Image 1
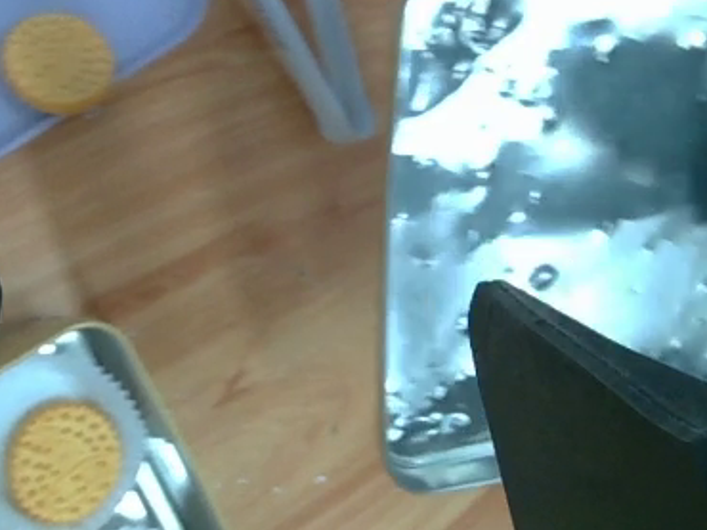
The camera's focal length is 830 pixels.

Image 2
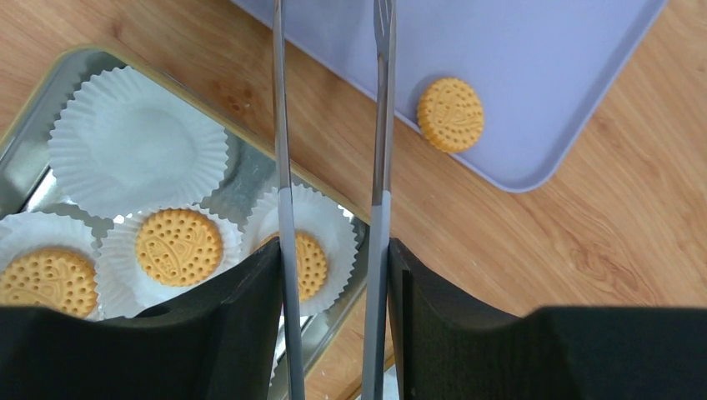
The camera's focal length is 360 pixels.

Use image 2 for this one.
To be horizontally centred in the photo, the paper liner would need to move right.
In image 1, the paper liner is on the left.
